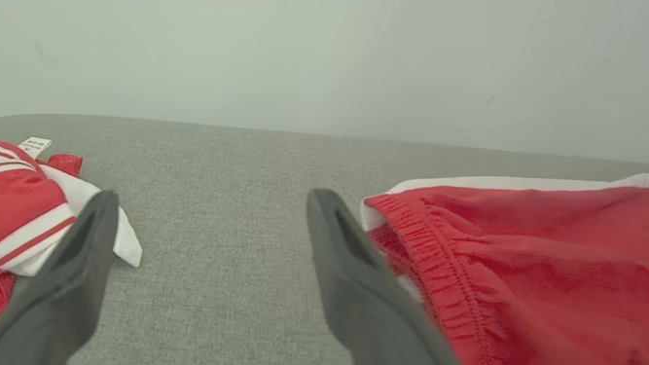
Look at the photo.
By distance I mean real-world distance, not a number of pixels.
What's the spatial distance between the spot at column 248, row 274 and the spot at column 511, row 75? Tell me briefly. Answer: Roughly 50.1 cm.
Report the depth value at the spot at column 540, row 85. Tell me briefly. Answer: Maybe 66.7 cm.
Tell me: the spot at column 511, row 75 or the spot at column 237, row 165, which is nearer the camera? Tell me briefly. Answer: It's the spot at column 237, row 165.
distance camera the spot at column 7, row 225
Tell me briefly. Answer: I'd say 23.3 cm.
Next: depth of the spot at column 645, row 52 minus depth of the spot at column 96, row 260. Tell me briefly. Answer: 57.6 cm behind.
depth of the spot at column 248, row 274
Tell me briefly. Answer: 28.2 cm or so.
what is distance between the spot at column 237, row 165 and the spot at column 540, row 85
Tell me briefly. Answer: Best guess: 44.2 cm.
